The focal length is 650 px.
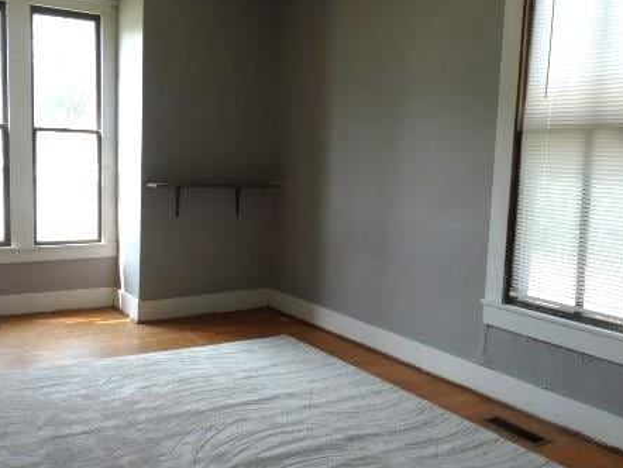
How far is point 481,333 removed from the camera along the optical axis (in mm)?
3695

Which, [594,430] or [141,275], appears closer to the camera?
[594,430]

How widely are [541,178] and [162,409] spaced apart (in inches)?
87.1

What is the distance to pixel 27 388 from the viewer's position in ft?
10.9

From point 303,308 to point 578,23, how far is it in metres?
2.82

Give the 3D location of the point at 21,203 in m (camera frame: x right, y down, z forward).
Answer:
(-2.21, -0.23, 4.79)

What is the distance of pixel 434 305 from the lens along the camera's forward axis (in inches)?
156

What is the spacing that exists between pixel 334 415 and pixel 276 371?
68 centimetres

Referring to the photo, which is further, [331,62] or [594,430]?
[331,62]

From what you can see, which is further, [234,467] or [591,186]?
[591,186]

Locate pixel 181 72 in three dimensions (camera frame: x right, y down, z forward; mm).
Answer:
(-987, -1221, 4831)

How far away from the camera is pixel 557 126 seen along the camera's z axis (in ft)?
10.8

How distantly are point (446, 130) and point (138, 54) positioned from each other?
7.69 ft

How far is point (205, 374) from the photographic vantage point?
3680 millimetres

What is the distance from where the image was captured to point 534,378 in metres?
3.42

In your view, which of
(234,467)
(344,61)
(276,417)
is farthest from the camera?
(344,61)

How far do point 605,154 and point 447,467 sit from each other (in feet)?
5.21

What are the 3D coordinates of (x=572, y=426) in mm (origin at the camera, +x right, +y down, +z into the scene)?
(1241, 917, 3242)

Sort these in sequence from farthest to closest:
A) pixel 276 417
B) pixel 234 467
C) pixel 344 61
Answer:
1. pixel 344 61
2. pixel 276 417
3. pixel 234 467

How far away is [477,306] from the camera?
12.2 feet

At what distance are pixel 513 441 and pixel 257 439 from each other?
1.18 meters

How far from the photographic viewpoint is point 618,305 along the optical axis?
307cm

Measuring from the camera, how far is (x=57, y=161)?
495cm
